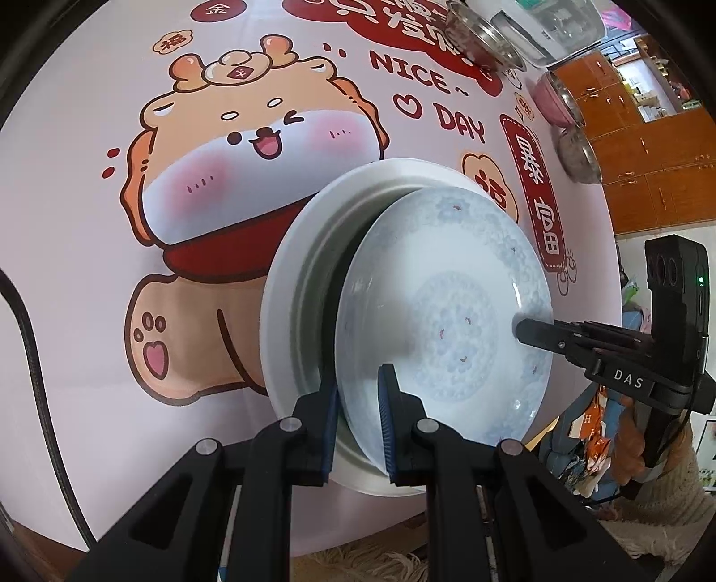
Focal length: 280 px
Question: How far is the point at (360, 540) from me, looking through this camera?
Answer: Roughly 15.5 cm.

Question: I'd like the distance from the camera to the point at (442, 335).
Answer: It's 15.9 cm away.

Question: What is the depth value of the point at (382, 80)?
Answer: Depth: 17.7 cm.

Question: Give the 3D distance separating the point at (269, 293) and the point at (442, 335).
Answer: I get 10.2 cm.

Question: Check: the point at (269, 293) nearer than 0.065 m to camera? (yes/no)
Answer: No

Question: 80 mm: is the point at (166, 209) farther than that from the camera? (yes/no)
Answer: Yes

